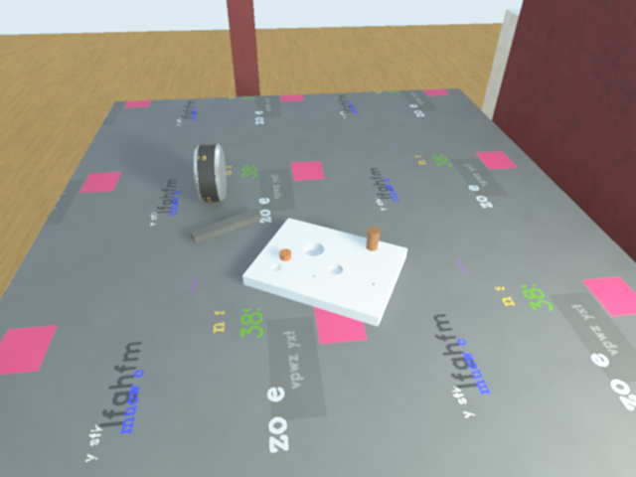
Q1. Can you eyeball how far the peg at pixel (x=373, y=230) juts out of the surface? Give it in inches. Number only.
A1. 1.1

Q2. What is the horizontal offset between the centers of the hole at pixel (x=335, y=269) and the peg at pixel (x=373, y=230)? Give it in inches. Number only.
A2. 2.5

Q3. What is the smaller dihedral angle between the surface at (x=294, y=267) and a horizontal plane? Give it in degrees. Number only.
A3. 0

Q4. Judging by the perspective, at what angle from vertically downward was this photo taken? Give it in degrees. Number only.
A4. 52

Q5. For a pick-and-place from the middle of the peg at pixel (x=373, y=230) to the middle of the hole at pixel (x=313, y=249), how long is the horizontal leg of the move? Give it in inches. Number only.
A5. 3.0

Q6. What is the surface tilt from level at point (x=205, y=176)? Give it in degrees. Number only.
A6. 65

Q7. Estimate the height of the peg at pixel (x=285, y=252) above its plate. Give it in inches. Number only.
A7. 0.3

